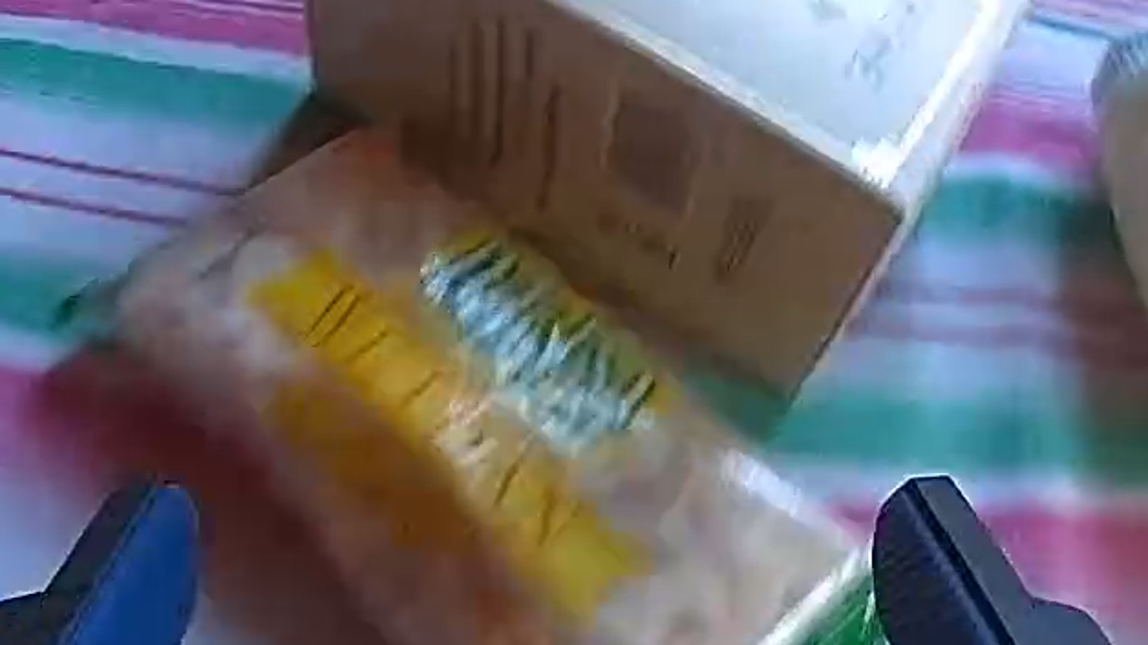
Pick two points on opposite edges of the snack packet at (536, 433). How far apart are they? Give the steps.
True span ≈ 4.7 cm
Opposite edges: (350, 588), (638, 349)
Span in the image = √((638 - 350)² + (588 - 349)²) = 374 px
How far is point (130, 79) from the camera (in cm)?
18.9
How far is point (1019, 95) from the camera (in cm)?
20.4
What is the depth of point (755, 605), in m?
0.124
